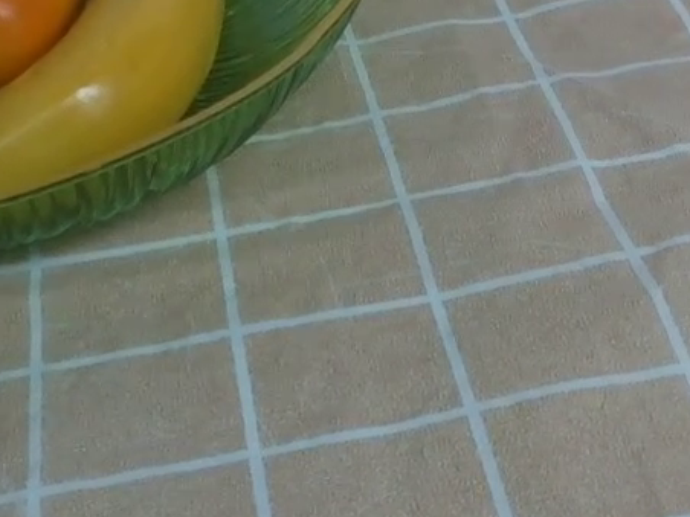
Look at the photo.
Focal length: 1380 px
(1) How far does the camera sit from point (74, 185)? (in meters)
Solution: I'd say 0.325 m.
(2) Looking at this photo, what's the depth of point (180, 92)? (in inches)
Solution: Approximately 14.8 in.
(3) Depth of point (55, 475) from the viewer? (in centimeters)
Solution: Roughly 30.0 cm from the viewpoint.
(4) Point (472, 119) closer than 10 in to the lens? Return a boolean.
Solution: false
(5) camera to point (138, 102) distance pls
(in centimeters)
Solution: That's 36.0 cm.
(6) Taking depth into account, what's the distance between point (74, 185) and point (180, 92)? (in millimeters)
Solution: Approximately 61 mm.
